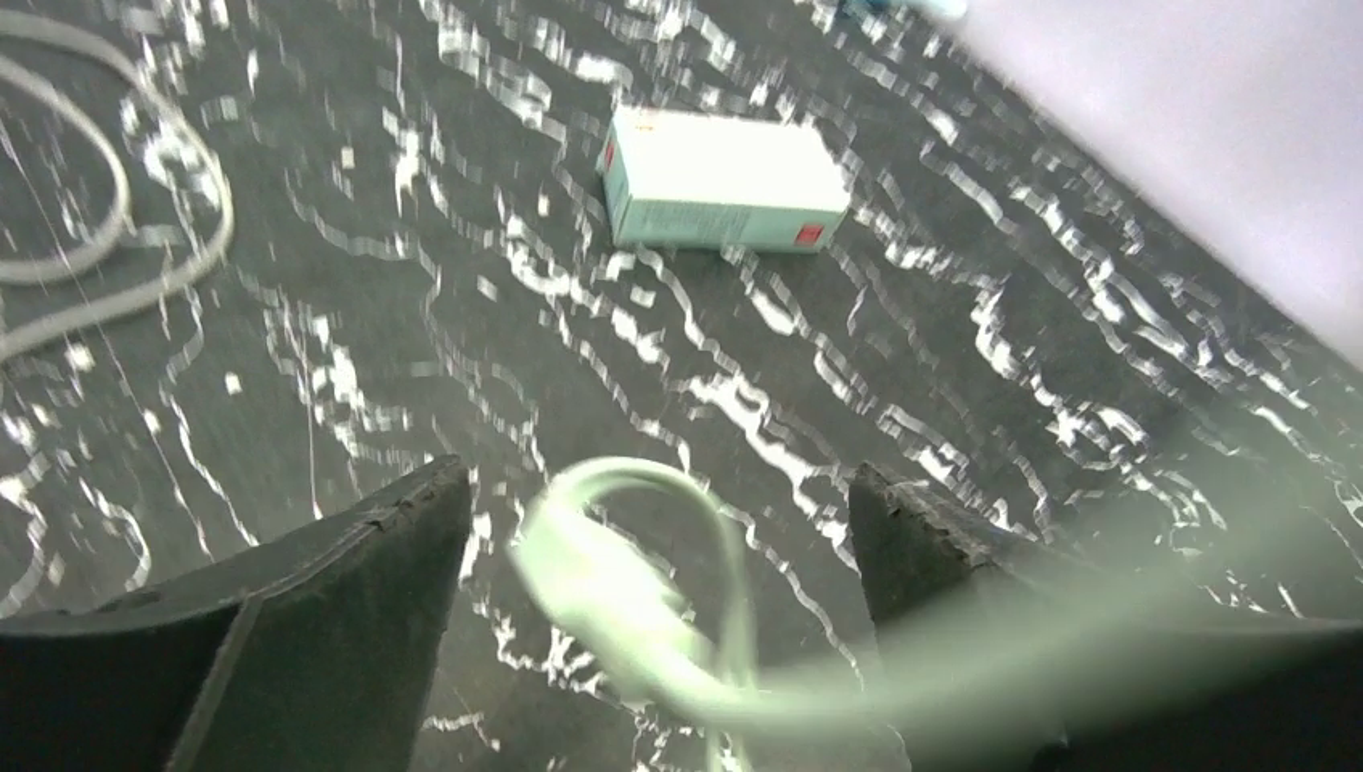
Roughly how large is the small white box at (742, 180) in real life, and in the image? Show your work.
Real span: about 12.2 cm
Edges: (602, 175), (845, 184)
Apparent span = sqrt((845 - 602)^2 + (184 - 175)^2) = 243 px
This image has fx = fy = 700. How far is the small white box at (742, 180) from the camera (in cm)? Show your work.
Distance from the camera = focal length * real span / apparent span = 700 * 12.2 / 243 = 35.1 cm
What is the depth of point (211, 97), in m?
0.32
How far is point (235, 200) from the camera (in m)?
0.29
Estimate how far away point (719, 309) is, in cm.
32.9
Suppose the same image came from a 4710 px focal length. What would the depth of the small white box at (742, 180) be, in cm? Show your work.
Distance from the camera = focal length * real span / apparent span = 4710 * 12.2 / 243 = 236.5 cm
